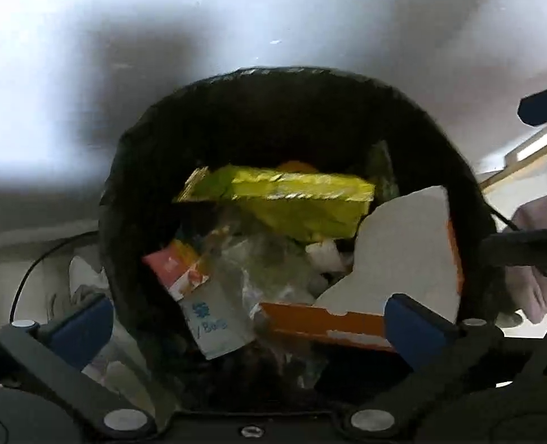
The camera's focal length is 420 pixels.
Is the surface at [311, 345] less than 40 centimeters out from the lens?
Yes
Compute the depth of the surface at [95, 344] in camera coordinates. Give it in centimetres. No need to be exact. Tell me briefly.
I'd estimate 12 centimeters.
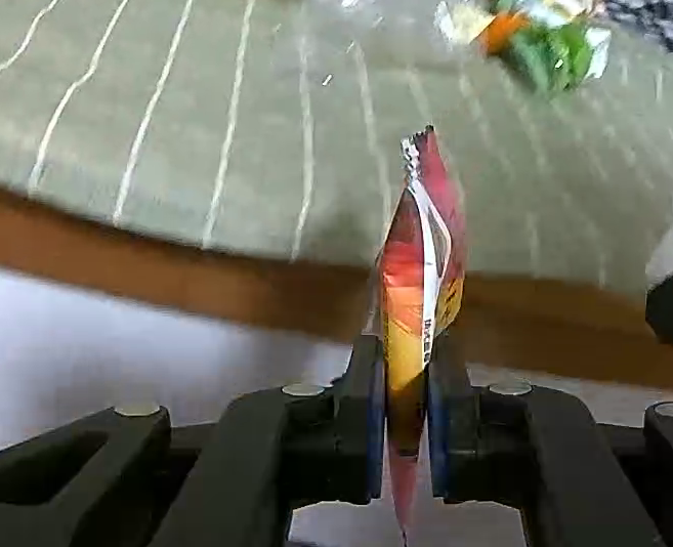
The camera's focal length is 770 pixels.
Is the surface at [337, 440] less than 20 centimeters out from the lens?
Yes
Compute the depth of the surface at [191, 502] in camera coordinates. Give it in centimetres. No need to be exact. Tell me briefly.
I'd estimate 8 centimeters.
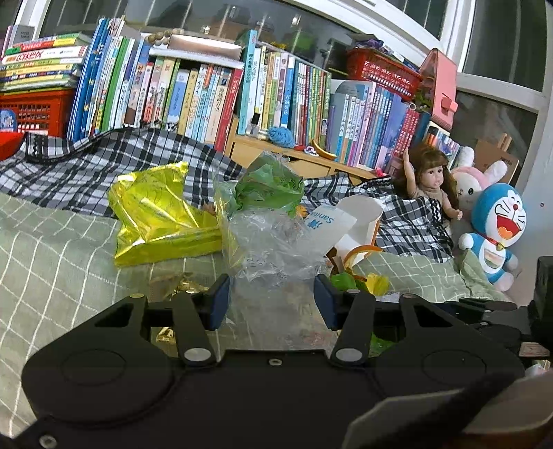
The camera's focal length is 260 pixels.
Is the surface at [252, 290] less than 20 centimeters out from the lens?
Yes
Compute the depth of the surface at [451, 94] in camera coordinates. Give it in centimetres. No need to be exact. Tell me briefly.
I'd estimate 60 centimeters.
